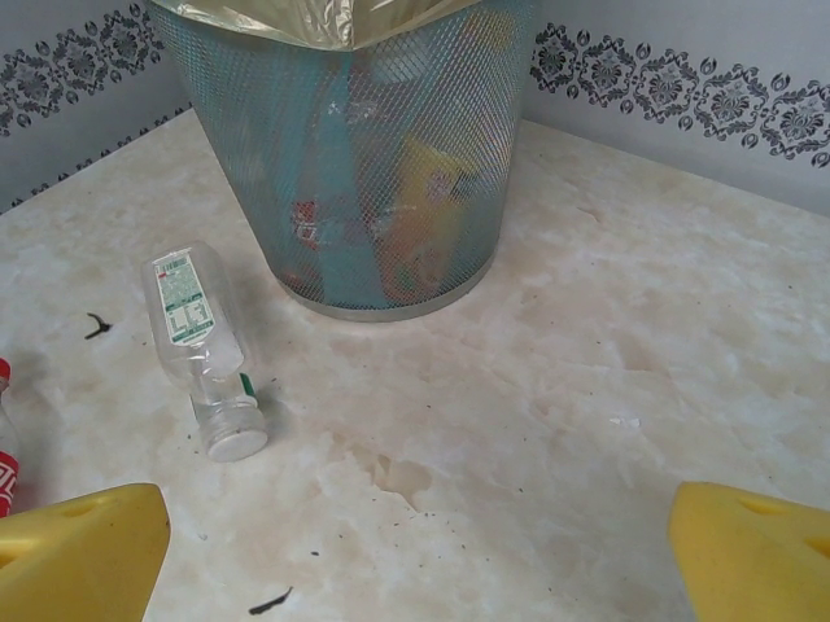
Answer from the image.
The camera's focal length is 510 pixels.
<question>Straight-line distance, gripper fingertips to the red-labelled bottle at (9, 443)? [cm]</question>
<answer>approximately 35.8 cm</answer>
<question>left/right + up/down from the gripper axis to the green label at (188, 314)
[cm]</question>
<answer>left 15.6 cm; down 7.8 cm</answer>
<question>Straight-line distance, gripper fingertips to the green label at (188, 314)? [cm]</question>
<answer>approximately 30.3 cm</answer>
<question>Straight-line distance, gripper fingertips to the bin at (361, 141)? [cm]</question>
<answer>approximately 22.4 cm</answer>
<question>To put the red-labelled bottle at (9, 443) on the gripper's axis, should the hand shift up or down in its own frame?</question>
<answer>down</answer>
